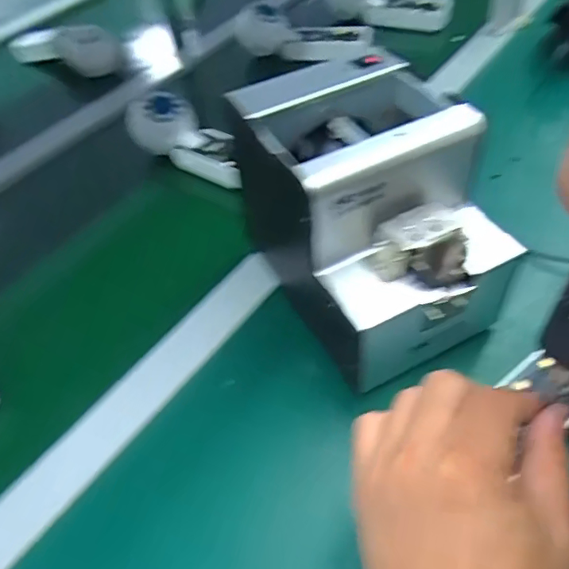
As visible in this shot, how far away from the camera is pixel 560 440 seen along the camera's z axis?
0.740 feet

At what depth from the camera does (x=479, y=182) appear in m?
0.493

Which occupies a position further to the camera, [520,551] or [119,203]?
[119,203]

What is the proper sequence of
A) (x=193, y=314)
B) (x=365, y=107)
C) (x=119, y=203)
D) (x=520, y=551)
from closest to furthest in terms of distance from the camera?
(x=520, y=551) → (x=365, y=107) → (x=193, y=314) → (x=119, y=203)

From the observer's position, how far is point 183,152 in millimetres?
551

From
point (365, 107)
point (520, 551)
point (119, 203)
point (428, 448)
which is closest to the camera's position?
point (520, 551)

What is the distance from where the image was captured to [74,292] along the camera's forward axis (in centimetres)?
67.2

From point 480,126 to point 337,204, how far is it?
0.103 metres

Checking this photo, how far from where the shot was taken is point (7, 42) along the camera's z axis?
74.3cm

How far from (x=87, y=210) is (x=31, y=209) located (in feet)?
0.204

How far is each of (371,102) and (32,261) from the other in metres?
0.471

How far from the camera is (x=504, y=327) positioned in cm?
39.4

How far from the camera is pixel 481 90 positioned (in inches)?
22.84

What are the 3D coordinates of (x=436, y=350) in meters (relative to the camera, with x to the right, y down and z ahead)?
(0.107, 0.047, 0.372)

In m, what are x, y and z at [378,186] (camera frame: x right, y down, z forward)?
(0.056, -0.058, 0.314)

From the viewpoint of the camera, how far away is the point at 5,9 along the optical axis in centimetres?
109.2

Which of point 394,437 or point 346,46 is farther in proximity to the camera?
point 346,46

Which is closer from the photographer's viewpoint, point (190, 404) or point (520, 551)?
point (520, 551)

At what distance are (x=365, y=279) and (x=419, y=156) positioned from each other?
0.265ft

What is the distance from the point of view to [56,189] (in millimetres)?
615

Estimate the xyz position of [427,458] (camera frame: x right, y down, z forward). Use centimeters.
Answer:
(5.5, 6.7, 20.4)

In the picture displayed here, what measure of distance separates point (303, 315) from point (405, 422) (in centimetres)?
18.5

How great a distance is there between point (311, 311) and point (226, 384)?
0.280ft
